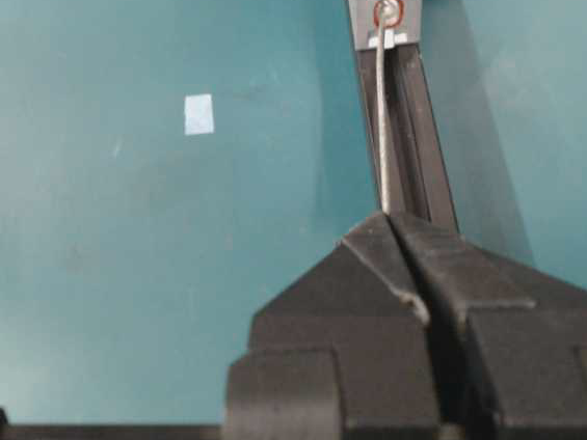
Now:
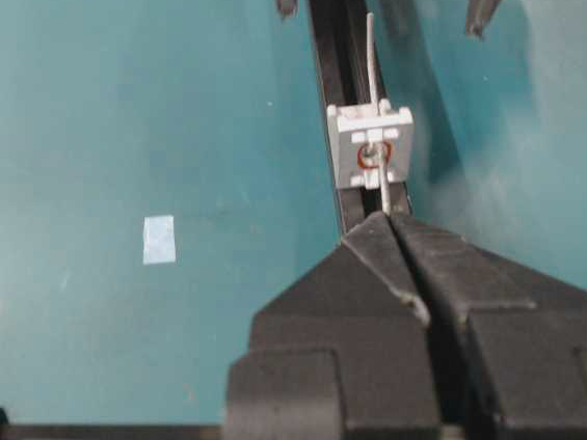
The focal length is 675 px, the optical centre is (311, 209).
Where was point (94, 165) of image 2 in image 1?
[139, 53]
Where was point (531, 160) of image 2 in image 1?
[541, 39]
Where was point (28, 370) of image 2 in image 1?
[87, 222]
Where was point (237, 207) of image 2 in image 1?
[268, 85]
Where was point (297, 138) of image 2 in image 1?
[323, 25]
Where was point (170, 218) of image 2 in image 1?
[208, 96]
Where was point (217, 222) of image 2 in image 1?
[250, 99]
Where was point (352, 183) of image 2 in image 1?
[369, 44]
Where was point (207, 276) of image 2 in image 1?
[241, 144]
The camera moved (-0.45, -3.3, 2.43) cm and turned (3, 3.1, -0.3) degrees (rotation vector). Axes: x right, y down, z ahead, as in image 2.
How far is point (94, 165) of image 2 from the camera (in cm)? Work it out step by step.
Match in image 1: (139, 53)
Lens distortion: small
Without the rotation = (139, 53) rotated by (-3, -3.1, 0.3) degrees = (102, 87)
Disparity in y = 87 - 165 = -78 px
Pixels from centre = 87 - 209 = -122 px
Depth = (focal length · move down - pixels from centre · move ahead) / disparity = (675 · (-3.3) - (-122) · 2.43) / (-78) = (-2227.5 - (-296.46)) / (-78) = -1931.04 / (-78) = 24.8 cm
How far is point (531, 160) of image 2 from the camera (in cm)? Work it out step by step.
Match in image 1: (541, 39)
Lens distortion: small
Without the rotation = (541, 39) rotated by (-3, -3.1, 0.3) degrees = (499, 80)
Disparity in y = 80 - 160 = -80 px
Pixels from centre = 80 - 209 = -129 px
Depth = (focal length · move down - pixels from centre · move ahead) / disparity = (675 · (-3.3) - (-129) · 2.43) / (-80) = (-2227.5 - (-313.47)) / (-80) = -1914.03 / (-80) = 23.9 cm
